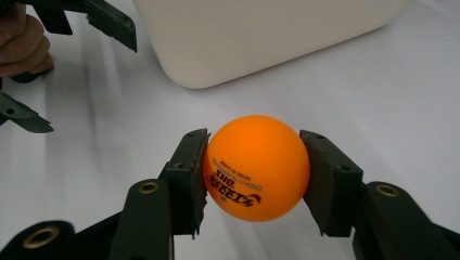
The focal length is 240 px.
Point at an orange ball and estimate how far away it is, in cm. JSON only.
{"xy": [256, 164], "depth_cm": 6.2}
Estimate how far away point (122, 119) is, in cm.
20.2
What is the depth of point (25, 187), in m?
0.174
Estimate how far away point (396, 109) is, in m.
0.193
